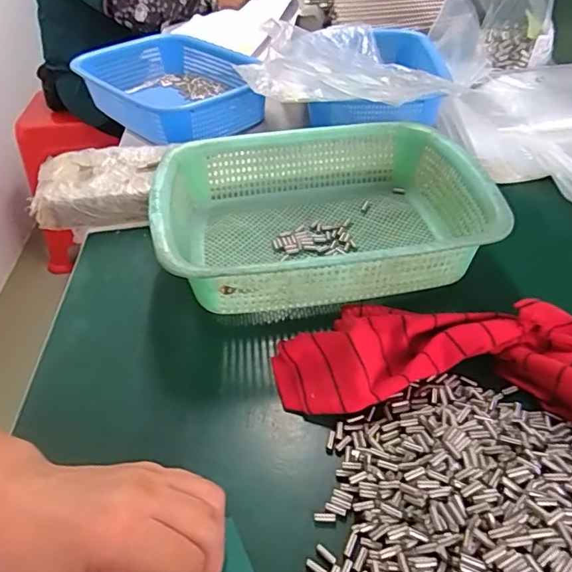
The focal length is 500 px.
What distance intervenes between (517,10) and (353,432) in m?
0.746

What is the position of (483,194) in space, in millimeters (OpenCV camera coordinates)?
(176, -82, 441)

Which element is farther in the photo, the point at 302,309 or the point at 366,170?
the point at 366,170

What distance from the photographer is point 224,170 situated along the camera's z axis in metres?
0.532

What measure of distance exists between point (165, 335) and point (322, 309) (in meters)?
0.136

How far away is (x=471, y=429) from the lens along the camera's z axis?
0.337m

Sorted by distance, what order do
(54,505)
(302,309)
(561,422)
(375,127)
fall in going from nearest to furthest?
(54,505), (561,422), (302,309), (375,127)

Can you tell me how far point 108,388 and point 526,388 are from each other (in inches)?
12.38

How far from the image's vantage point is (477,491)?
1.000 feet

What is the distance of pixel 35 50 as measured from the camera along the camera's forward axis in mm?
1581

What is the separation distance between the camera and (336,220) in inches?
20.97

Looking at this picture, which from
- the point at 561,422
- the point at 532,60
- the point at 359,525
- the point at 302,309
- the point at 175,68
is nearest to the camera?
the point at 359,525

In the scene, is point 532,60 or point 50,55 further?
point 50,55

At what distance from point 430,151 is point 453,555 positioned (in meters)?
0.377

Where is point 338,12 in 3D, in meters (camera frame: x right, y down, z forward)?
(0.108, -0.560, 0.991)

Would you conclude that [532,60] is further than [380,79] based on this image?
Yes

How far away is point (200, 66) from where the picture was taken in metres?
0.801

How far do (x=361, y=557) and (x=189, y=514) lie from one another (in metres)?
0.103

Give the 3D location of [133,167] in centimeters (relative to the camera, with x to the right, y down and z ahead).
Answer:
(-17.2, -13.7, 56.8)

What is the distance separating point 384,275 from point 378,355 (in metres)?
0.070

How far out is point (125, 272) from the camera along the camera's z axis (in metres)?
0.493

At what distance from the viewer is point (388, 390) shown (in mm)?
359

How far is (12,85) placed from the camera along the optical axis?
1561 mm
